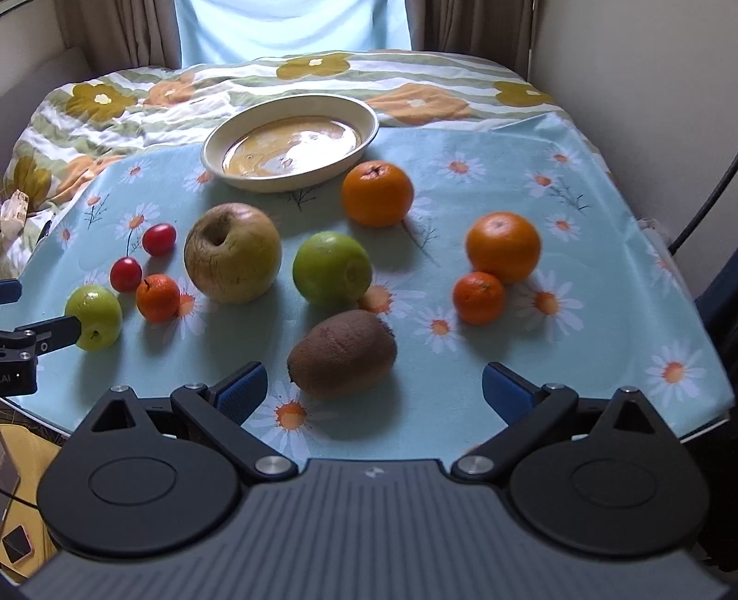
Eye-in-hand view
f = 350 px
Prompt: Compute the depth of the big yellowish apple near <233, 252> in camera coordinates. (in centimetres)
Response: From the viewpoint of this photo, the big yellowish apple near <233, 252> is 21cm away.

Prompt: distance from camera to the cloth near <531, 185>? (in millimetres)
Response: The estimated depth of the cloth near <531, 185> from the camera is 335mm.

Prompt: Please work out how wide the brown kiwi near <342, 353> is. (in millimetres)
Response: From the image, the width of the brown kiwi near <342, 353> is estimated at 64mm.

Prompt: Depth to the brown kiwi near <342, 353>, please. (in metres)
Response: The brown kiwi near <342, 353> has a depth from the camera of 0.19m.

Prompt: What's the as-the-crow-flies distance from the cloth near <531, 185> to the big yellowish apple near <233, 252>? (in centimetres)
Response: The distance separating the cloth near <531, 185> and the big yellowish apple near <233, 252> is roughly 30cm.

